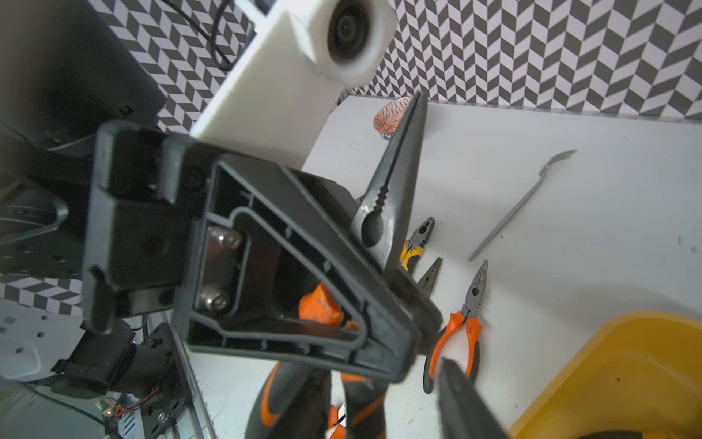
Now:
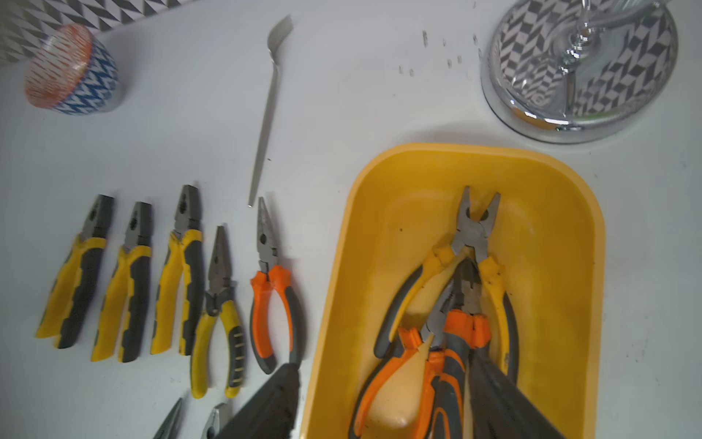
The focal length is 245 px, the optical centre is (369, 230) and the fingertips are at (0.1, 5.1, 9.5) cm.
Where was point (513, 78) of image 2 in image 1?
out of view
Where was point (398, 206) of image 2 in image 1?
[625, 356]
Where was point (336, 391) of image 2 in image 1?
out of view
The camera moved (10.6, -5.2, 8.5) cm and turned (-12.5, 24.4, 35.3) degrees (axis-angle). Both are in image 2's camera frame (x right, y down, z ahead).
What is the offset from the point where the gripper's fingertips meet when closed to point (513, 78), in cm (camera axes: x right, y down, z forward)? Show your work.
Same point in image 1: out of view, so can't triangulate
Depth: about 22.4 cm
Right of the camera: about 13.1 cm
Down from the camera: about -13.0 cm
From the fingertips = (right, down, depth) - fingertips = (13.1, -13.0, 22.4) - (0.1, 5.1, 9.5) = (13.0, -18.1, 12.9) cm
Would closing now pinch that exact spot? no
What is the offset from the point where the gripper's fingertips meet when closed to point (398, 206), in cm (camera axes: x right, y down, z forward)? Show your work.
Same point in image 1: (625, 356)
Lens distortion: small
With the camera's turn undone = (625, 356) rotated by (12.5, -24.4, -35.3) degrees = (471, 179)
Shift in x = 471 - 398 = 73 px
Pixels from centre = 471 - 369 = 102 px
Depth = (focal length * move right - pixels from centre * move ahead) / shift = (245 * 10.6 - 102 * 8.5) / 73 = (2597 - 867) / 73 = 1730 / 73 = 23.7 cm
Right of the camera = (x - centre x) * depth / focal length = (398 - 369) * 23.7 / 245 = 2.8 cm
Down from the camera = (y - centre y) * depth / focal length = (206 - 230) * 23.7 / 245 = -2.3 cm
From the fingertips = (right, down, depth) - fingertips = (2.8, -2.3, 23.7) - (0.1, 5.1, 9.5) = (2.7, -7.4, 14.2) cm
Would closing now pinch that exact spot? no
